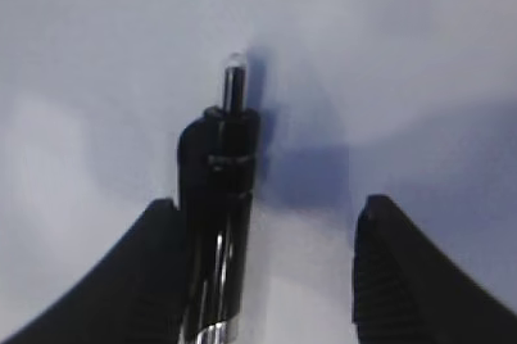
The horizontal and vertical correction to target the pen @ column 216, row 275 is 0.4 in left and 0.5 in down.
